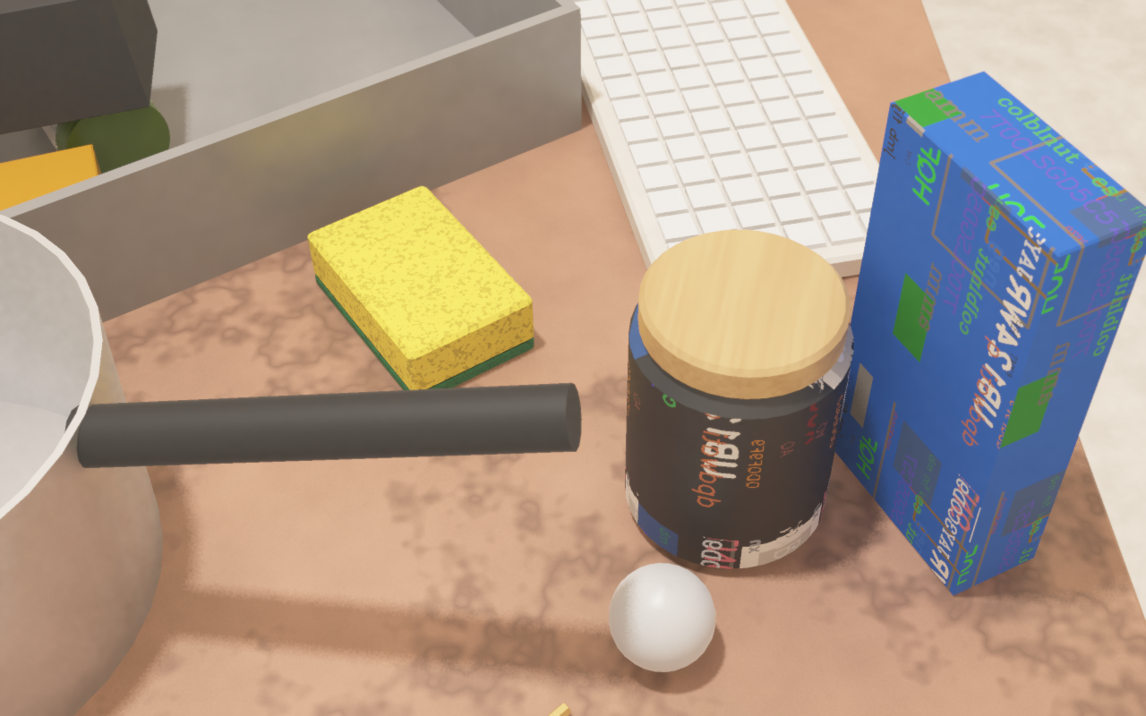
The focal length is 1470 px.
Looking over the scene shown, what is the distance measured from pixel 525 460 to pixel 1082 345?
23.9cm

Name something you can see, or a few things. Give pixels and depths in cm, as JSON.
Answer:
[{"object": "jar", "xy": [735, 396], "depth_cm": 51.0}, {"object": "box", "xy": [981, 323], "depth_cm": 49.4}]

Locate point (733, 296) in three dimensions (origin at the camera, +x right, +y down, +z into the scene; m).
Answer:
(0.058, -0.022, 0.527)

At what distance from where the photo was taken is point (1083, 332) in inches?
19.00

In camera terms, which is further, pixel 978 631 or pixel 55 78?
pixel 55 78

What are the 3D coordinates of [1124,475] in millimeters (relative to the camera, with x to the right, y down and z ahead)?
(581, 124, 1548)

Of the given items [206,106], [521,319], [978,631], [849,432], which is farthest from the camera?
[206,106]

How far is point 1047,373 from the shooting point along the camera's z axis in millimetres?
490

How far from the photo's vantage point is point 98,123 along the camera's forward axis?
2.339ft

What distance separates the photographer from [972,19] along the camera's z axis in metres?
2.132

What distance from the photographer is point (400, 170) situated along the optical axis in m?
0.728

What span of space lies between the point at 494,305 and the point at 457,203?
11.3 cm

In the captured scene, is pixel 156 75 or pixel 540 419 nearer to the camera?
pixel 540 419

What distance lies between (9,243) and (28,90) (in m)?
0.144

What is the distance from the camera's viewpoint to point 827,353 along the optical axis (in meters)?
0.510

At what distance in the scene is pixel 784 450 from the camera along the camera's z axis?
0.530 meters

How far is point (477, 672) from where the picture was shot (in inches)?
21.80

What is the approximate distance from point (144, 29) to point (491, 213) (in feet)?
0.630
